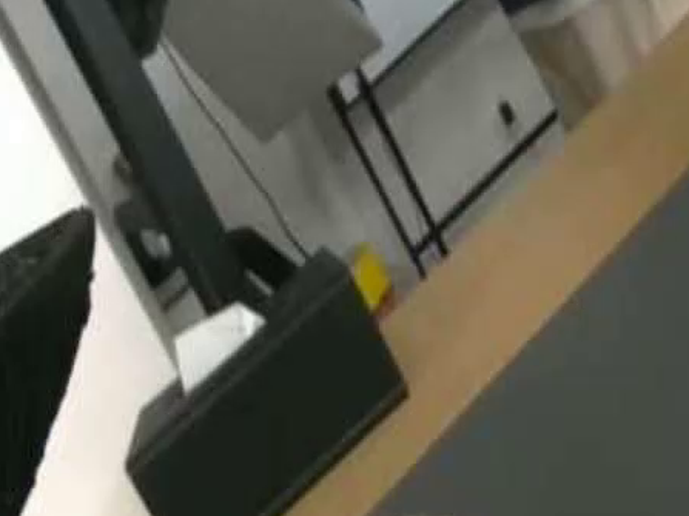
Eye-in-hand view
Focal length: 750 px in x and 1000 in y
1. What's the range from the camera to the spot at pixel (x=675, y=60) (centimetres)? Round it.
Roughly 77 cm
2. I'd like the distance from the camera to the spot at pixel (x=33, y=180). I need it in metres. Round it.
Roughly 0.68 m
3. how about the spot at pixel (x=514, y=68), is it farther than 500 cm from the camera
Nope
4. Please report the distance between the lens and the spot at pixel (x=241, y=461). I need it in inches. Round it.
Roughly 23 in
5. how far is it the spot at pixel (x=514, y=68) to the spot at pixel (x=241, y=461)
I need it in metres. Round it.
Roughly 2.54 m
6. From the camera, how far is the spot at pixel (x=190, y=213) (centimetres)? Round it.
Roughly 86 cm
